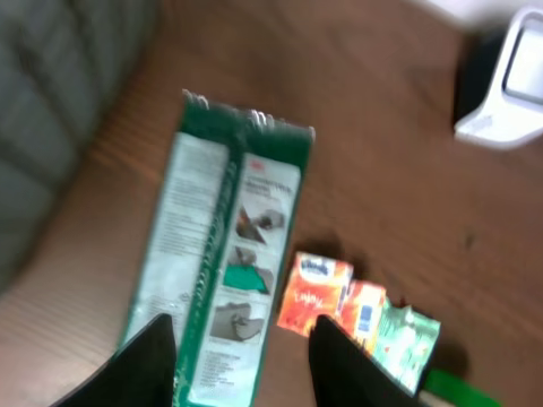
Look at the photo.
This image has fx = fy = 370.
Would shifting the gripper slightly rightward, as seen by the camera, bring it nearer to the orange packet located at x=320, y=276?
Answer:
Yes
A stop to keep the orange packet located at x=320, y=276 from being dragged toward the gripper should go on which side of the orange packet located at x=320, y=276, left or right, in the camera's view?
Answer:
Left
